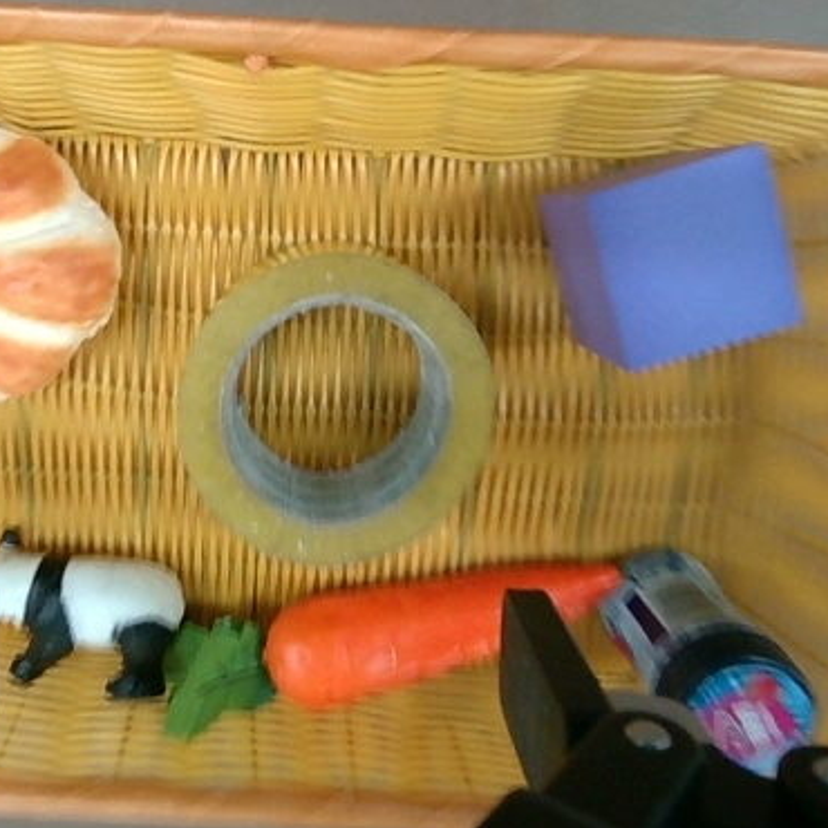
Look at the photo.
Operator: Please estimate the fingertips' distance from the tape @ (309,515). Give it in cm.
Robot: 15.3 cm.
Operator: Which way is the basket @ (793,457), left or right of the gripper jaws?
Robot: Right.
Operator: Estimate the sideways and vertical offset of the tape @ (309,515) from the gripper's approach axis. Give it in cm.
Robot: Right: 1.4 cm; down: 2.5 cm.
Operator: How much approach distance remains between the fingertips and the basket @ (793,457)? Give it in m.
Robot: 0.171 m.
